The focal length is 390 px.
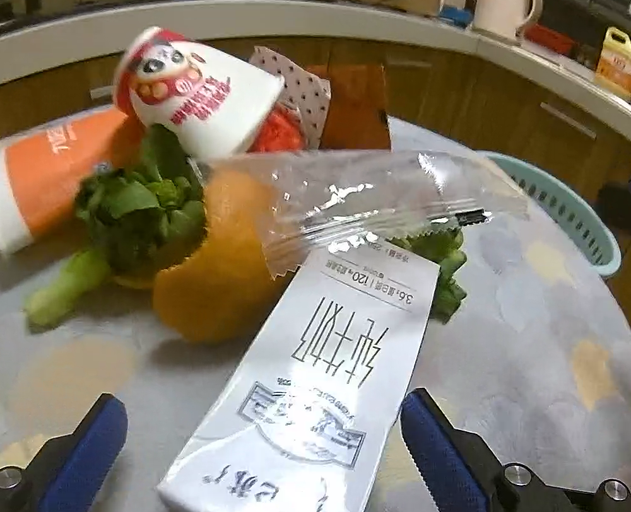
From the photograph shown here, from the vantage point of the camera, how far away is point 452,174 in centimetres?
13.0

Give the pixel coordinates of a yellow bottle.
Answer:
(618, 60)

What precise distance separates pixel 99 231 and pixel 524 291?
0.244m

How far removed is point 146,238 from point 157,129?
4.9 centimetres

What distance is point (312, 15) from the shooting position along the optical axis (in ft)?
1.591

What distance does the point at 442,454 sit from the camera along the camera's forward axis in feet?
0.276

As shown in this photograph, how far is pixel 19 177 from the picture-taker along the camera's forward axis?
152 mm

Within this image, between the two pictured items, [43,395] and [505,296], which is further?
[505,296]

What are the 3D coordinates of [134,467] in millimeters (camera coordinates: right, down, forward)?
(-64, 76, 113)

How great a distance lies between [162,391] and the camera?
139 mm

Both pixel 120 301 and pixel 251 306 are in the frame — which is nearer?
pixel 251 306

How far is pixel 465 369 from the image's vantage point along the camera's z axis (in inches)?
6.92

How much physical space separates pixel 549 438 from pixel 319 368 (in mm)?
132

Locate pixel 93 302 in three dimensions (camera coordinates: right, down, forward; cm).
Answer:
(-10.6, 2.1, 16.3)

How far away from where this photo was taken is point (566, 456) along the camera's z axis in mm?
145

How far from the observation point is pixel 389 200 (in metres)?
0.123

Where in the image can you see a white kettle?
[505,0]

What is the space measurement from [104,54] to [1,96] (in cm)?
12.3
